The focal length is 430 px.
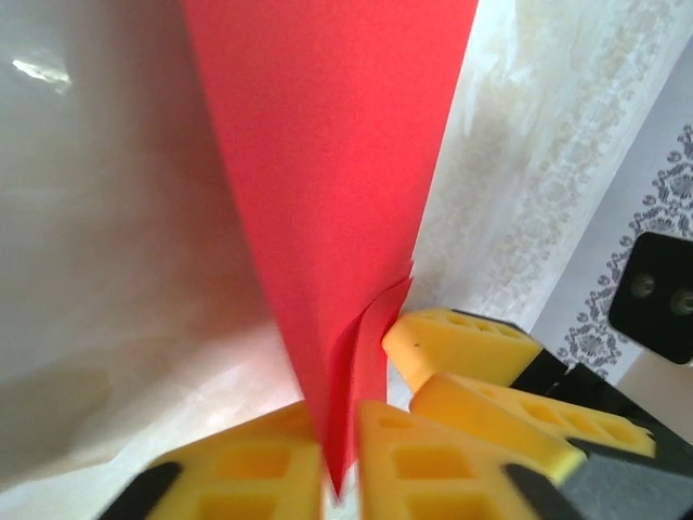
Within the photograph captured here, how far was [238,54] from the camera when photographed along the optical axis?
0.208 feet

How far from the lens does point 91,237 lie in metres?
0.063

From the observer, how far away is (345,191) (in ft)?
0.307

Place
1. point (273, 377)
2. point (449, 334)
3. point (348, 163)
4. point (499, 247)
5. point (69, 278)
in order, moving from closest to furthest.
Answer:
point (69, 278) → point (348, 163) → point (273, 377) → point (449, 334) → point (499, 247)

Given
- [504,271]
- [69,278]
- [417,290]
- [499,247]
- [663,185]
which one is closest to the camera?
[69,278]

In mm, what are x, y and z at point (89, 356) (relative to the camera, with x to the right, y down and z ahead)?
(-43, 16, 72)

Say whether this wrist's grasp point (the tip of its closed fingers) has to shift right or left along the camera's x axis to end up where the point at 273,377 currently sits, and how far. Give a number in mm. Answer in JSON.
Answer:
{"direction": "left", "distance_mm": 19}

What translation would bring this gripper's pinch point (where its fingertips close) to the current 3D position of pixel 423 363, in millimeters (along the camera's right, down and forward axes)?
(28, 0, 54)

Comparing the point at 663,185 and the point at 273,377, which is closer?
the point at 273,377

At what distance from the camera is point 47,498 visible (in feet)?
0.257

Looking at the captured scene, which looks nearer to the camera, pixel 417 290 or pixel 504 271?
pixel 417 290

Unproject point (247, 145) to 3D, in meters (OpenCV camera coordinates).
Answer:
(-0.016, -0.020, 0.072)

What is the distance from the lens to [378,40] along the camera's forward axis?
8.2 cm

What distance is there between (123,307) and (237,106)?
0.039 m

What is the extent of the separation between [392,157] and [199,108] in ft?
0.161

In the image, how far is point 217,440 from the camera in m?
0.071

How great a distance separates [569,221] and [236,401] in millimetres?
382

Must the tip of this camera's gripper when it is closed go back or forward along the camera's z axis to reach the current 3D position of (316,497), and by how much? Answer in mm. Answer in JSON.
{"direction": "back", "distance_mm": 31}

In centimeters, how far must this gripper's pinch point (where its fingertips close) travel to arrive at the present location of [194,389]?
3.4

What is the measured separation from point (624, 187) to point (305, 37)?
2.071 ft

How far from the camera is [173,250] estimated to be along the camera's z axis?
7.5 cm

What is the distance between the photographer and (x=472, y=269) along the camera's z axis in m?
0.223

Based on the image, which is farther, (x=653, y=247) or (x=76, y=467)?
(x=653, y=247)

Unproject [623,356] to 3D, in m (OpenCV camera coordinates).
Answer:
(0.381, 0.125, 0.566)

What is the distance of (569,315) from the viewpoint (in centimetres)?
60.4

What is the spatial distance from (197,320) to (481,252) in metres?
0.170

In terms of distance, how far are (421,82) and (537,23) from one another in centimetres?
8.1
